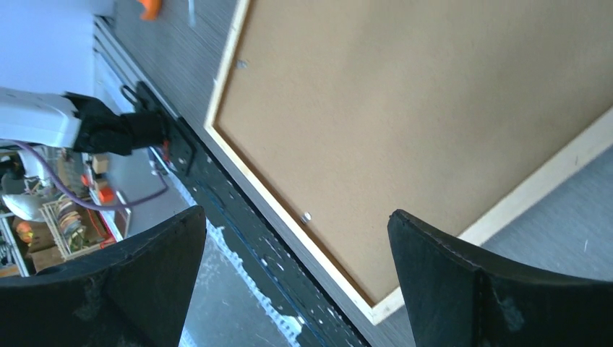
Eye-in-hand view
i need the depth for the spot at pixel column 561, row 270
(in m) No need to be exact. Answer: 0.22m
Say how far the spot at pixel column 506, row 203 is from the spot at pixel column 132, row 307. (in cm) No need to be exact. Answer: 23cm
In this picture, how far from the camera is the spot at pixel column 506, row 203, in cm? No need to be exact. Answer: 22cm
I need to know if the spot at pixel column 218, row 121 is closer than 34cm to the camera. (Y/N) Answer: N
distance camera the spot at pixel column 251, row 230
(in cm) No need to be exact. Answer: 46cm
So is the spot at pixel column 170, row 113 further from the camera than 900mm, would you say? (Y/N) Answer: N
